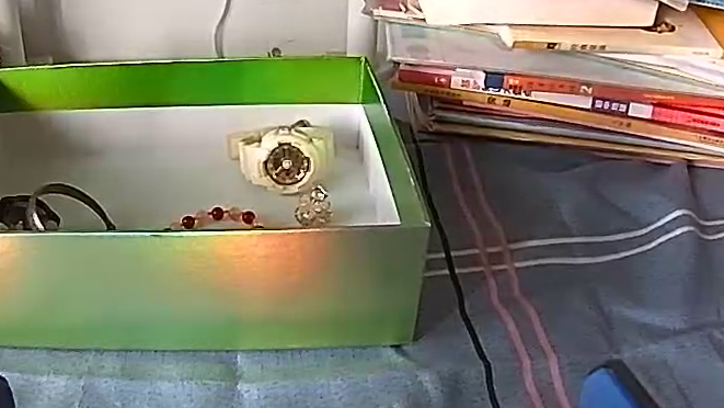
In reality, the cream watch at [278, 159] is 6.0 centimetres wide.
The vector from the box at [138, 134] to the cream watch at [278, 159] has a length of 11.1 centimetres.
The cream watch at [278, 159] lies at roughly 43.4 centimetres from the camera.
